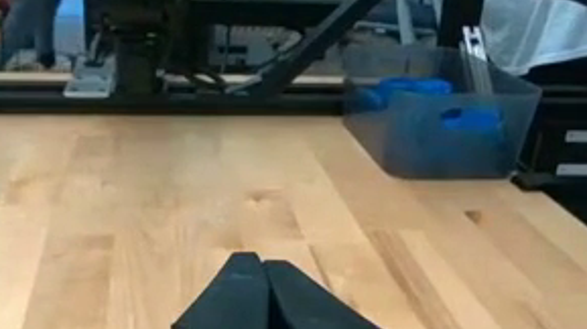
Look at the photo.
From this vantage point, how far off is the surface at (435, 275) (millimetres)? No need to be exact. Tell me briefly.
The depth is 468 mm.

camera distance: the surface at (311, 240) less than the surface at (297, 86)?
yep

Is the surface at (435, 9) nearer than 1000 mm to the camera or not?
yep

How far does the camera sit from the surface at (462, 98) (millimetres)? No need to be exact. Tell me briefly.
It's about 611 mm away.

